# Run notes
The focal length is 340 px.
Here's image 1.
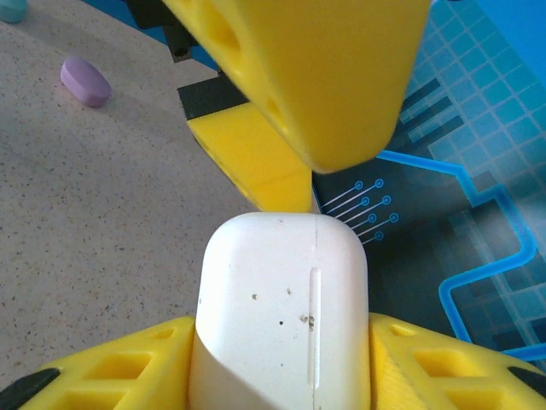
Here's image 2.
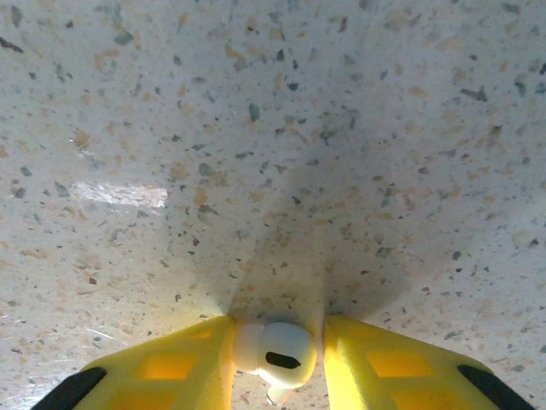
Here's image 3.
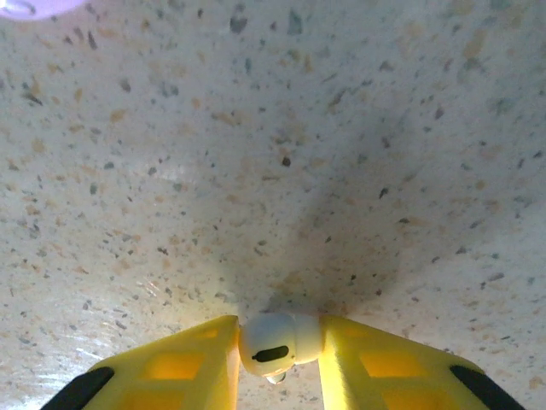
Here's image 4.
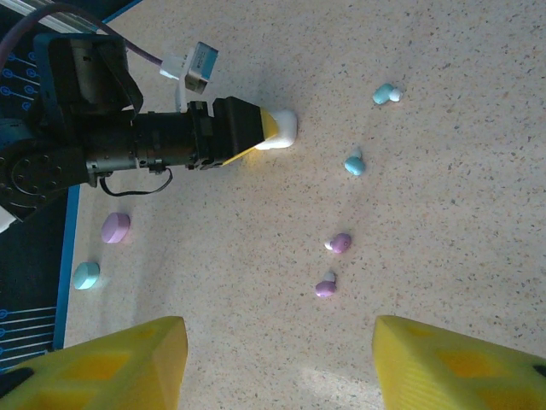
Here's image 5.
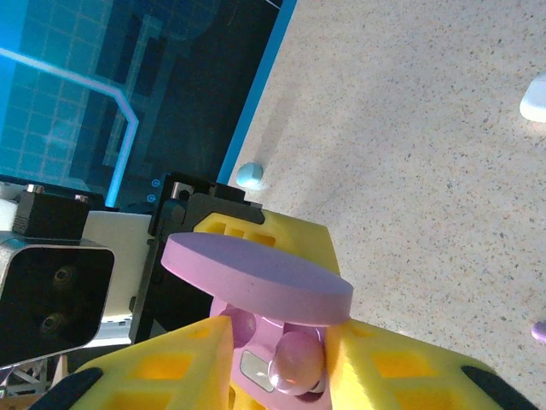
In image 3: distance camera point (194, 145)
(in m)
~0.070 m
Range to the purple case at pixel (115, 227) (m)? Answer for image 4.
~0.572 m
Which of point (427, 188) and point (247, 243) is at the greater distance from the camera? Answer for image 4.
point (247, 243)
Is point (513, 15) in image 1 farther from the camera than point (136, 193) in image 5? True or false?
false
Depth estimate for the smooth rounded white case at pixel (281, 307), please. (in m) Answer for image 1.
~0.078 m
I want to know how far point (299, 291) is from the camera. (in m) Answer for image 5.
~0.075 m
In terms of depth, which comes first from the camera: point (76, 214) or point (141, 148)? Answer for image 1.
point (76, 214)
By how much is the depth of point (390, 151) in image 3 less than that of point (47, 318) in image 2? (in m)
0.025 m
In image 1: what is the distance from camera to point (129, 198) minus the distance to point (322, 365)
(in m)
~0.316 m
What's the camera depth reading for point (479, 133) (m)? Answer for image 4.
~0.290 m
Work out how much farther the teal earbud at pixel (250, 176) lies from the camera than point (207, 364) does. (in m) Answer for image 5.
~0.565 m
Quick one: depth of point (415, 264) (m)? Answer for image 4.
~0.309 m
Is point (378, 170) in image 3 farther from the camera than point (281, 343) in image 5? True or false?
false
